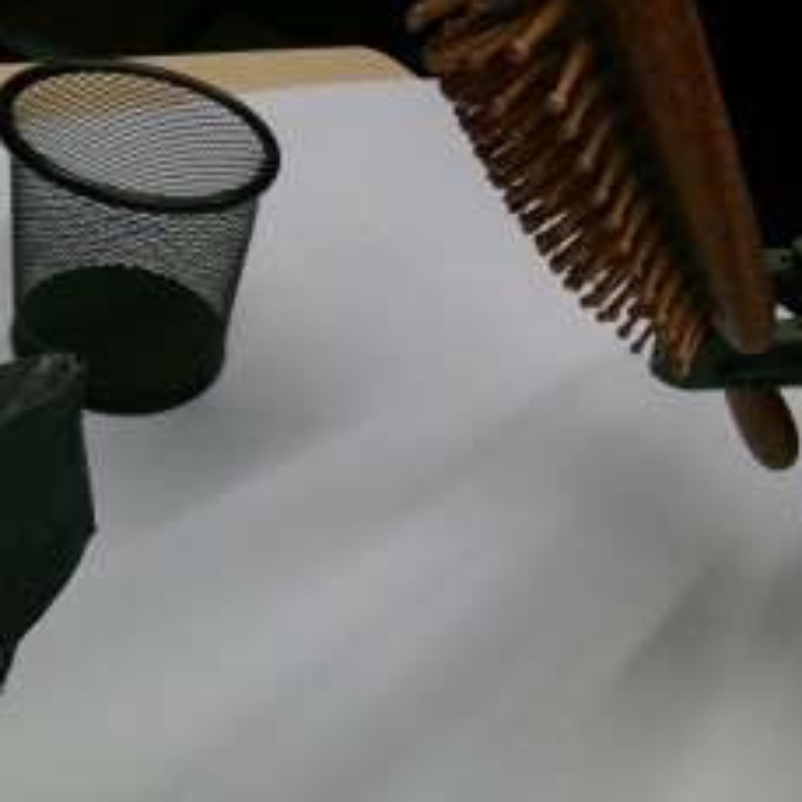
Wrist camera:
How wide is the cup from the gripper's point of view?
7.6 centimeters.
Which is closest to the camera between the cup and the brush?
The brush.
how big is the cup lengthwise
12.6 centimeters.
